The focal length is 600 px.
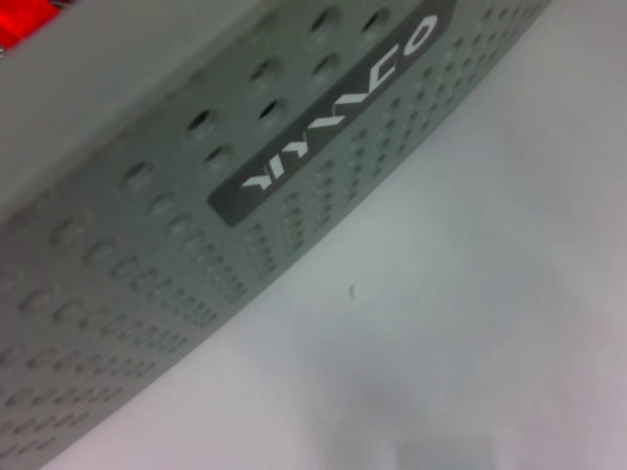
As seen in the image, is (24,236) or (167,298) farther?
(167,298)

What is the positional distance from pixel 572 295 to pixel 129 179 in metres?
0.169

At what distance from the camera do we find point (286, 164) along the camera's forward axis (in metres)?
0.108

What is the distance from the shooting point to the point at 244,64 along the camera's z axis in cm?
7.0

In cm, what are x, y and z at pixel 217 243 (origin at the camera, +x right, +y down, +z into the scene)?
(-1.7, 0.1, 11.4)

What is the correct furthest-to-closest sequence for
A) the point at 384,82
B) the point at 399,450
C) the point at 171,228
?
the point at 399,450 > the point at 384,82 > the point at 171,228

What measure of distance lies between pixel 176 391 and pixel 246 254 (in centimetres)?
7.8

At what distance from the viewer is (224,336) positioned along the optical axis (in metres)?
0.196

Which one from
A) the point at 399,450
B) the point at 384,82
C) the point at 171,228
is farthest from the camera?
the point at 399,450

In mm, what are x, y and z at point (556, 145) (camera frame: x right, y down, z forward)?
(87, -33, 210)

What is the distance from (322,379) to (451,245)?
0.204 ft

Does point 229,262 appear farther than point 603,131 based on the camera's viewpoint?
No

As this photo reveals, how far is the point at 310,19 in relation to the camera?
0.238ft

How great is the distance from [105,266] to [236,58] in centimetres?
3.7

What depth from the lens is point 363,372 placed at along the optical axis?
0.634ft

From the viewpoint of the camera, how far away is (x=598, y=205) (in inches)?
8.07

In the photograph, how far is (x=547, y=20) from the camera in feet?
0.723

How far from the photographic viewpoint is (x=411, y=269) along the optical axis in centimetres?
20.1

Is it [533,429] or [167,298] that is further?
[533,429]

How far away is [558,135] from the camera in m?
0.211

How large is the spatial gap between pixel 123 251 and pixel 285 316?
115 millimetres

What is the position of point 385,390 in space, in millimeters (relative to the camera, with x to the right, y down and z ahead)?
(25, 49, 192)

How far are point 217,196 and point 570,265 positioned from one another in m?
0.147
